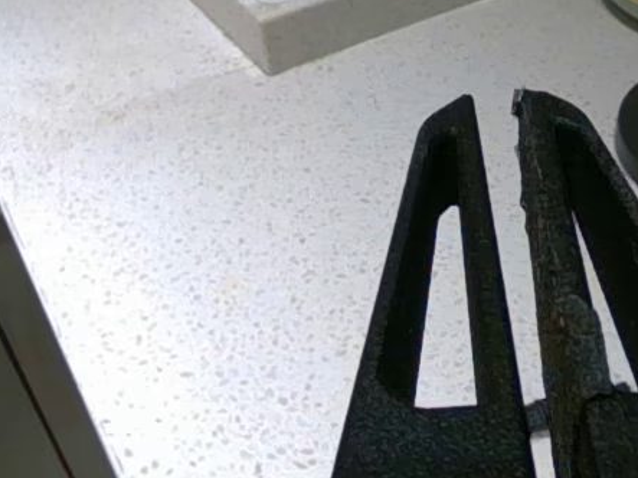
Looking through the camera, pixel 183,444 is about 0.40m away.
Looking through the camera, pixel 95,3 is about 0.70m away.
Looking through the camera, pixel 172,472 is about 0.39m away.
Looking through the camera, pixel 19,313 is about 0.66m away.
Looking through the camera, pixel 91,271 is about 0.49m away.
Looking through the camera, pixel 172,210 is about 0.51m away.
